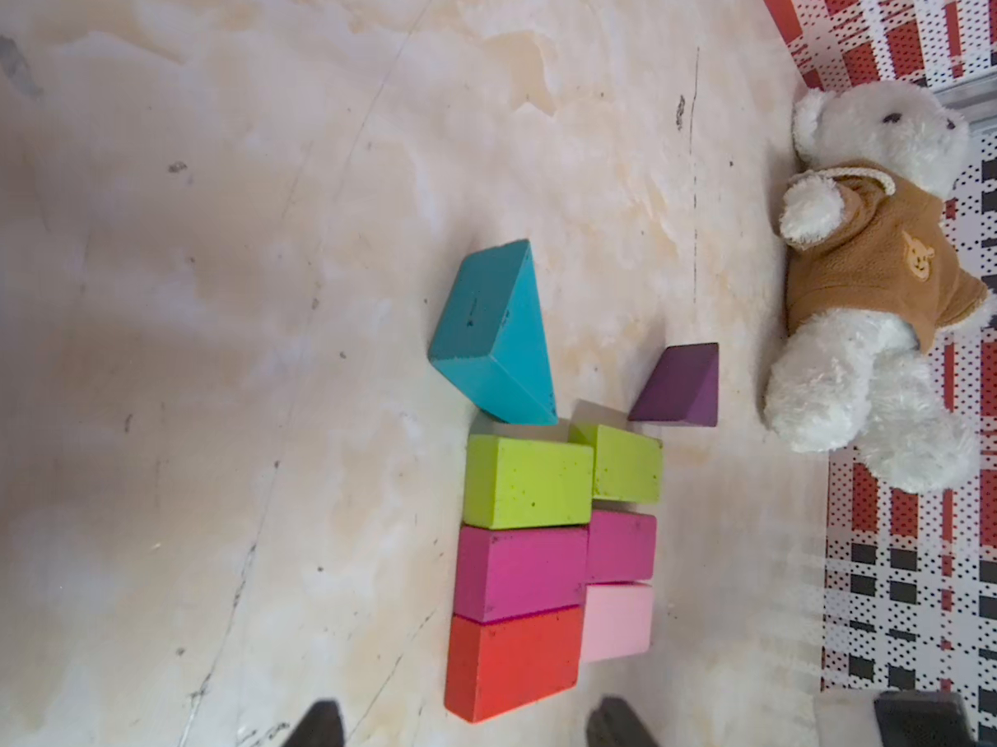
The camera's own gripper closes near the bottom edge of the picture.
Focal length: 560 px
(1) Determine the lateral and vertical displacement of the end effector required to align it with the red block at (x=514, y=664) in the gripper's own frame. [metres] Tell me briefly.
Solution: Shift 0.018m to the right and 0.071m down.
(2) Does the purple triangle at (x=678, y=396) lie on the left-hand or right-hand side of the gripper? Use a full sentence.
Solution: Horizontally, the purple triangle at (x=678, y=396) is offset from the gripper to the right.
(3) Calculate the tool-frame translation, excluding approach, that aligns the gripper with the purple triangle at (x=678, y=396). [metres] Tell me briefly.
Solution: Move 0.106m to the right and 0.027m down.
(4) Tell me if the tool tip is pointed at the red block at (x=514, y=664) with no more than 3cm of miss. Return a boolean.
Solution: false
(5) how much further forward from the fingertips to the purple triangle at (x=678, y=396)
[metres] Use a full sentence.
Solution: For the fingertips to be even with the purple triangle at (x=678, y=396), the arm must advance 0.186m.
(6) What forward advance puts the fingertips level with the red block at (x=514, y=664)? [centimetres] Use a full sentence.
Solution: To be level with the red block at (x=514, y=664), the gripper must still advance 7.4cm.
